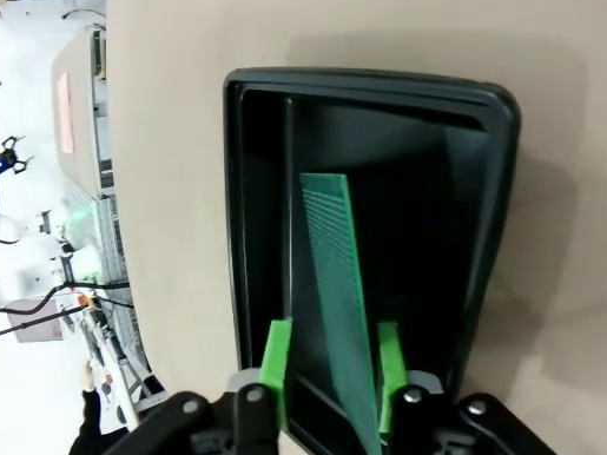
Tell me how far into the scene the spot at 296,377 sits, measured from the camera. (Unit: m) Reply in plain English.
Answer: From the viewpoint of this photo, the spot at 296,377 is 0.246m away.
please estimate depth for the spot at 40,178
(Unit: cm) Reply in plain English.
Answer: Along the camera's viewing axis, the spot at 40,178 is 247.8cm out.
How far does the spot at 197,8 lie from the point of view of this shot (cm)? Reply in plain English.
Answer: The spot at 197,8 sits 25.5cm from the camera.
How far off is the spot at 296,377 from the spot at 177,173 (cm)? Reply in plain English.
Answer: A straight line from the spot at 177,173 to the spot at 296,377 would be 18.6cm long.
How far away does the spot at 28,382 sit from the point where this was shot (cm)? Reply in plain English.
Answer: Relative to the camera, the spot at 28,382 sits at a depth of 237.2cm.
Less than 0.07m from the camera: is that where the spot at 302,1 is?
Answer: no
